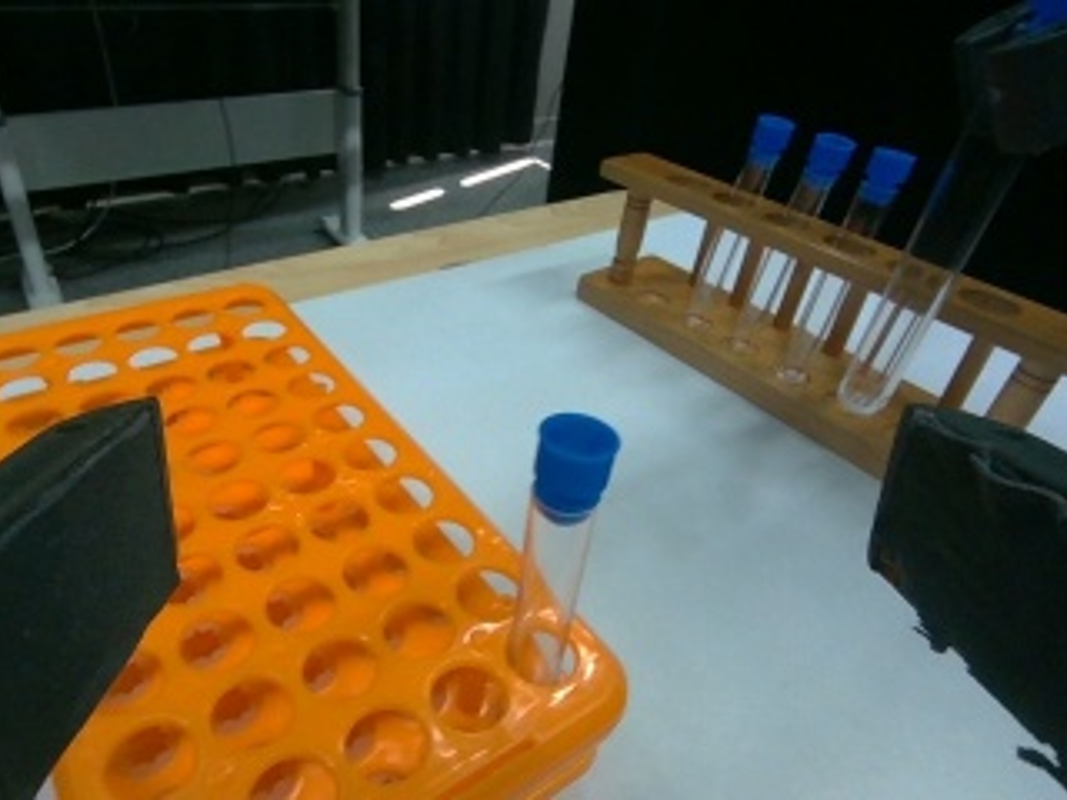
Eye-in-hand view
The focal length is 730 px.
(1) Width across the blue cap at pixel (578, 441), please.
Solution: 1.4 cm
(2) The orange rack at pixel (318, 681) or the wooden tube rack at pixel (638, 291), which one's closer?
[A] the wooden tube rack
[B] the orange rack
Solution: [B]
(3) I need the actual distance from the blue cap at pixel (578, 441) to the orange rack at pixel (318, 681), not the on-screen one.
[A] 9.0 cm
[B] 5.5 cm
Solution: [A]
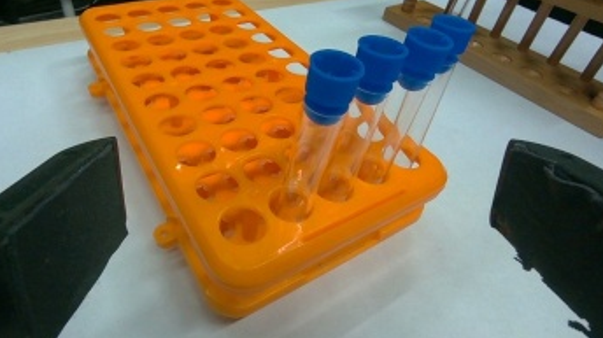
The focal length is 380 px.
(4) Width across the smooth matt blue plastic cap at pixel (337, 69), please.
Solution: 1.3 cm
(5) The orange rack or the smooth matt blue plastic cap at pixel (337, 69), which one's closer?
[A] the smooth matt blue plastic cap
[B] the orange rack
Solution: [A]
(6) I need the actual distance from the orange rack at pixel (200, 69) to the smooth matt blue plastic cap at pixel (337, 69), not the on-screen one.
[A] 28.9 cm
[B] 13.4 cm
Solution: [B]
